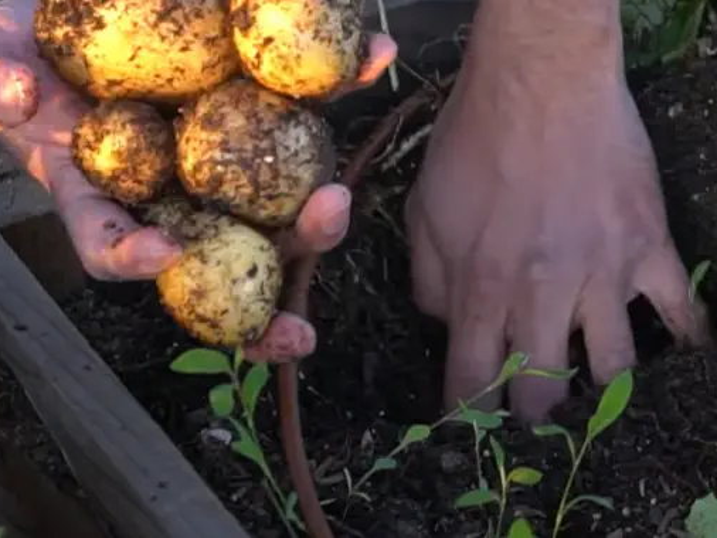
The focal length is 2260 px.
Prompt: What's the distance between the clump of potato located at (216, 106) and the freshly harvested potato located at (136, 31) (millimeters)? Just the number.
Response: 37

Prompt: Depth estimate for the freshly harvested potato located at (136, 31), please. I need it in millimeters. Just the number.
Response: 774

